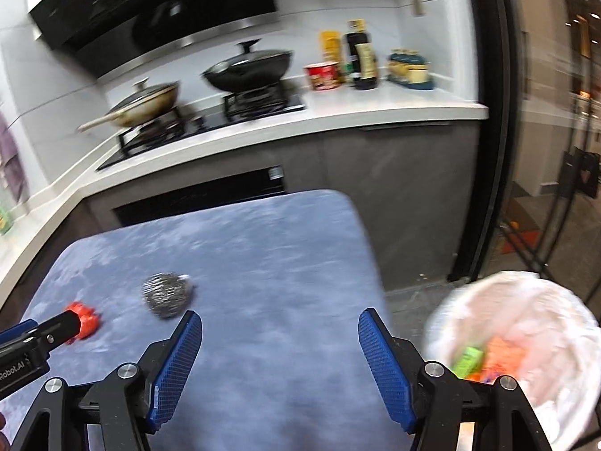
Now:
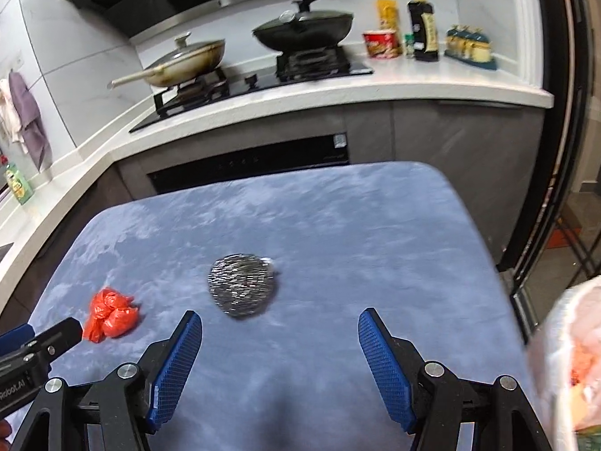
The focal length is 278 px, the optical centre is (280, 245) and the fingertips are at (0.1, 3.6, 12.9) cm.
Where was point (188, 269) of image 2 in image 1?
[135, 287]
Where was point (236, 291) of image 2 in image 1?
[159, 298]
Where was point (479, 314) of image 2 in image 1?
[350, 312]
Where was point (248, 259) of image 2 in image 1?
[170, 275]
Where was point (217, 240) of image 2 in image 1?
[157, 264]
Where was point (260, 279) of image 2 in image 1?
[177, 290]
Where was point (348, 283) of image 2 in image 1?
[244, 293]
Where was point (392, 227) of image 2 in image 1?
[288, 247]
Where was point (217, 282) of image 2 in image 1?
[147, 293]
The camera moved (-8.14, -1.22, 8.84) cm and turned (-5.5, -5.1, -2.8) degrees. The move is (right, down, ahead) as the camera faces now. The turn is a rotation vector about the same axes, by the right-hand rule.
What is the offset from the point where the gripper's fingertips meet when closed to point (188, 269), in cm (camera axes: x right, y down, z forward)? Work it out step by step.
In image 1: (135, 287)
Lens distortion: too large to triangulate
Depth ≈ 32.3 cm
Right of the camera ≈ -11.0 cm
Down from the camera ≈ 2.9 cm
From the fingertips = (right, down, depth) − fingertips = (-11.0, 2.9, 32.3) − (0.1, 3.6, 12.9) = (-11.1, -0.7, 19.4) cm
Between the fingers? no
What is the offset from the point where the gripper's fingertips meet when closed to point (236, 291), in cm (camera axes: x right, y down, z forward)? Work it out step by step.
In image 1: (159, 298)
Lens distortion: too large to triangulate
Depth ≈ 23.5 cm
Right of the camera = (x − centre x) × depth ÷ focal length = (236 − 280) × 23.5 ÷ 278 = -3.7 cm
Down from the camera = (y − centre y) × depth ÷ focal length = (291 − 245) × 23.5 ÷ 278 = 3.9 cm
From the fingertips = (right, down, depth) − fingertips = (-3.7, 3.9, 23.5) − (0.1, 3.6, 12.9) = (-3.8, 0.3, 10.6) cm
Between the fingers? no
